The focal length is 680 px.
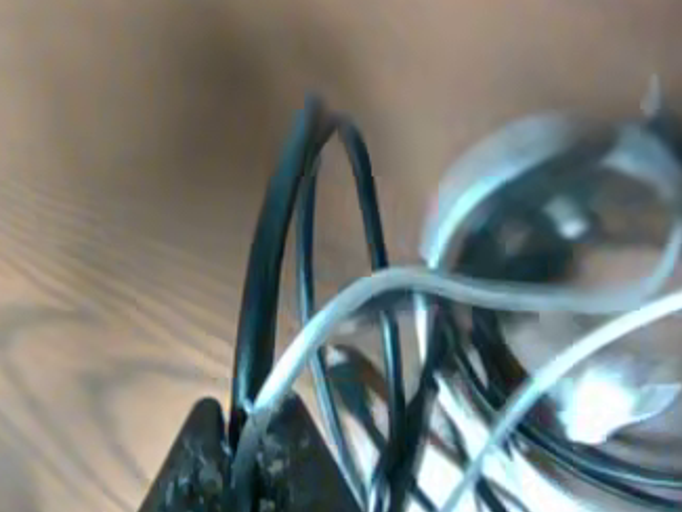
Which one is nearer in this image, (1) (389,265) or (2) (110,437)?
(1) (389,265)

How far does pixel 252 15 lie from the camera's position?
1.032ft

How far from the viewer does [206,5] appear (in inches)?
12.88

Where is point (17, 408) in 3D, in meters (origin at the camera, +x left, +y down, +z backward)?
(0.182, 0.087, -0.365)

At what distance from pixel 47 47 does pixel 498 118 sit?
0.896ft

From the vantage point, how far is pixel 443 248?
0.258 meters

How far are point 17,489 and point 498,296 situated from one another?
0.282 meters

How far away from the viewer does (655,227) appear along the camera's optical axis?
0.229m

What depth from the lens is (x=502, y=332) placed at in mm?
246

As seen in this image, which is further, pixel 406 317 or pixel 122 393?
pixel 122 393

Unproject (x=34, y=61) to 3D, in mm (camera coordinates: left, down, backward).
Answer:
(186, -118, -385)

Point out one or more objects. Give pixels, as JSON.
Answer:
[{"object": "black cable", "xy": [259, 294]}, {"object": "white cable", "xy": [448, 278]}]

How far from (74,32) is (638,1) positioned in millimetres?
288

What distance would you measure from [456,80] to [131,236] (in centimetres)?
17.5

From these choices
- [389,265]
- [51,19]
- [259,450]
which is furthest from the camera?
[51,19]

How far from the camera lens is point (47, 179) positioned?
0.371 meters

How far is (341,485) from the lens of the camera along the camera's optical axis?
0.234 ft

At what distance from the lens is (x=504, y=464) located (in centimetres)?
24.4
